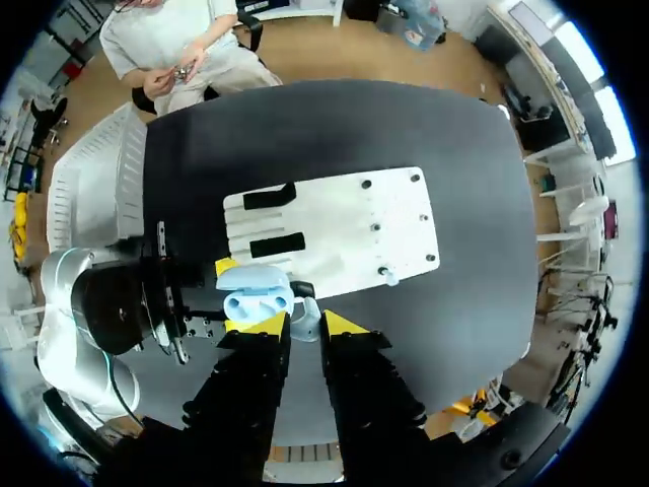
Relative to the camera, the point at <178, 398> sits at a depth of 26.7 centimeters.
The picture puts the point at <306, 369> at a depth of 28.1 centimeters.
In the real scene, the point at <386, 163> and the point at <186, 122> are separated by 34.5 centimeters, point to point.
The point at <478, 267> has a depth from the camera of 29.7 centimeters.
